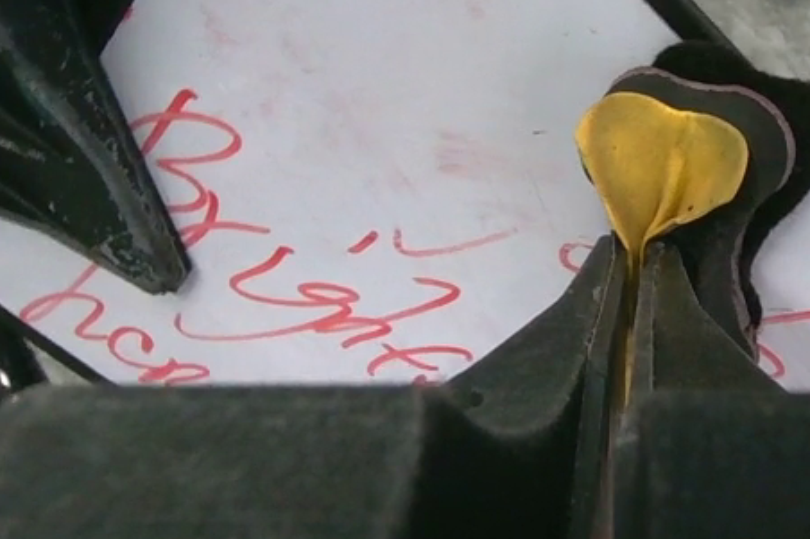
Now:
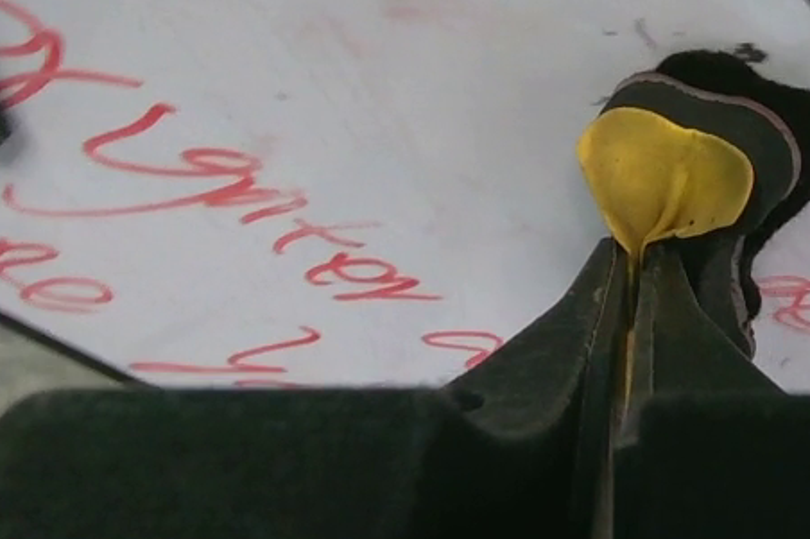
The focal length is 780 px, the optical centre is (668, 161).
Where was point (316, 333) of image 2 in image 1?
hidden
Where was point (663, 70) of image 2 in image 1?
moved
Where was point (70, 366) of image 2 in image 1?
hidden
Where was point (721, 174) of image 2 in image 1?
moved
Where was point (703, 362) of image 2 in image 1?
on the gripper
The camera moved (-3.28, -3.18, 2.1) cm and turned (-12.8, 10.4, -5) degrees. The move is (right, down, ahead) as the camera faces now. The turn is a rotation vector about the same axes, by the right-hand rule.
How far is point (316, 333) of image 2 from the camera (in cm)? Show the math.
Same point in image 1: hidden, so can't triangulate
Depth by eye ≈ 19.2 cm
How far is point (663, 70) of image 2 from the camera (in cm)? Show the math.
Same point in image 1: it moved, so can't triangulate
Depth by eye ≈ 14.0 cm
